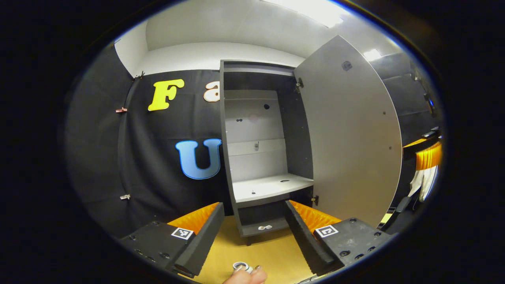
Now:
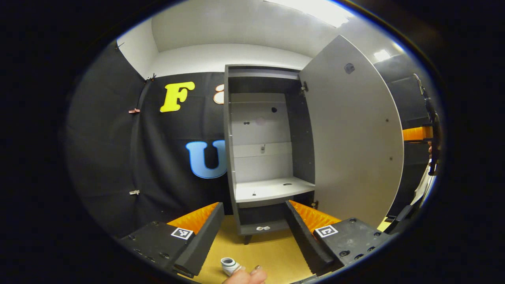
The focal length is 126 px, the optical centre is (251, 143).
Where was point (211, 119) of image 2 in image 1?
[201, 117]
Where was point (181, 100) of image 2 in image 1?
[170, 98]
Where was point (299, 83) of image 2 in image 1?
[294, 79]
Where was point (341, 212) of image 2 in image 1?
[342, 208]
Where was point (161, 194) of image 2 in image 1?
[153, 198]
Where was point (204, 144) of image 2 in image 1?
[195, 143]
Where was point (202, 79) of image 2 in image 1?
[192, 76]
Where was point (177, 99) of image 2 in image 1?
[166, 97]
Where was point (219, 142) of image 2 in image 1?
[210, 141]
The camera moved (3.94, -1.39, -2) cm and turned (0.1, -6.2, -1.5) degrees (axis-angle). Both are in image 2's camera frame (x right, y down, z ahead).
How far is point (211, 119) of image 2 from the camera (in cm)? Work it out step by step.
In image 1: (201, 117)
Lens distortion: too large to triangulate
Estimated depth: about 87.8 cm
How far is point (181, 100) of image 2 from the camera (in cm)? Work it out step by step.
In image 1: (170, 98)
Lens distortion: too large to triangulate
Estimated depth: about 84.2 cm
